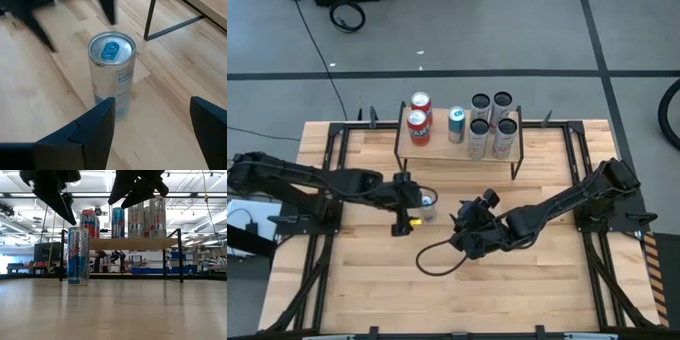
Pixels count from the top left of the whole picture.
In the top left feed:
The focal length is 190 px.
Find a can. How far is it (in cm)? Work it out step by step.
Pixel: (112, 73)
Opposite edges: (90, 76), (132, 76)
Size in the image = 132 - 90 = 42 px
Actual size ≈ 4.7 cm
Distance = focal length * actual size / size in the image = 190 * 4.7 / 42 = 21.3 cm
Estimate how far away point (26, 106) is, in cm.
29.0
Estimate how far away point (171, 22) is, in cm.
47.1
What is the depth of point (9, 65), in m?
0.333
